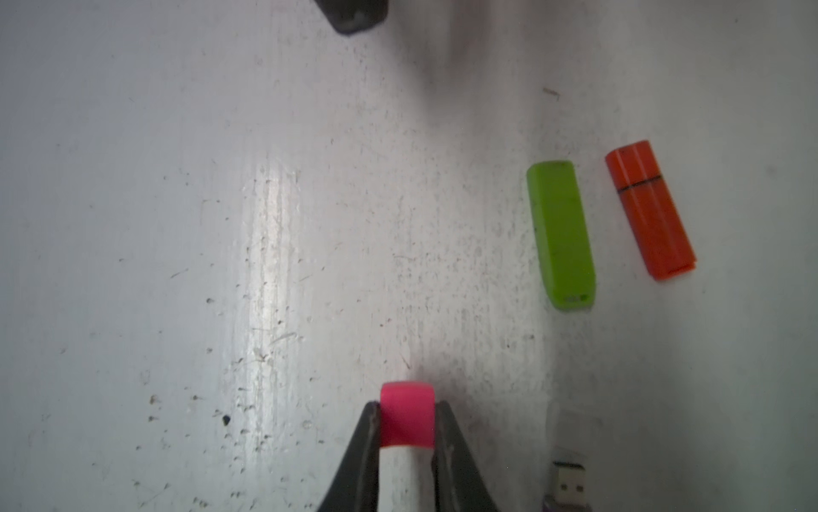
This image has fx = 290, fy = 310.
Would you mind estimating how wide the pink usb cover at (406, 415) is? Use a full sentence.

The true width of the pink usb cover at (406, 415) is 17mm.

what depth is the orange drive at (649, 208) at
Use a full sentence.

In this image, the depth of the orange drive at (649, 208) is roughly 122mm.

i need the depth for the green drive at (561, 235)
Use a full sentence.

The distance from the camera to the green drive at (561, 235) comes out to 119mm.

